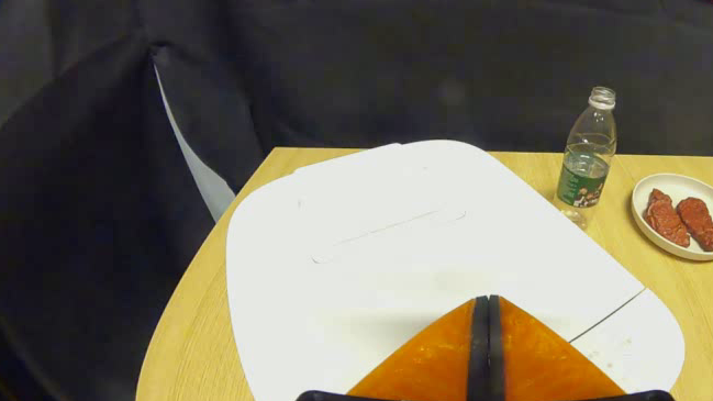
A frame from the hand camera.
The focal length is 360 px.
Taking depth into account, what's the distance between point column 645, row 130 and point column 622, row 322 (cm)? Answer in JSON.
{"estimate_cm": 59.5}
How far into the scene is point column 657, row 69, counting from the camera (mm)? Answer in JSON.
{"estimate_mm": 396}
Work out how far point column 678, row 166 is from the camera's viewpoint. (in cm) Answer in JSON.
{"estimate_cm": 44.4}
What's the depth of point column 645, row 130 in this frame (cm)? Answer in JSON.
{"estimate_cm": 48.8}
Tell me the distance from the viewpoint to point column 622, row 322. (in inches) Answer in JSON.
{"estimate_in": 5.0}
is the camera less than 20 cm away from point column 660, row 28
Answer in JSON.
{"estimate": false}
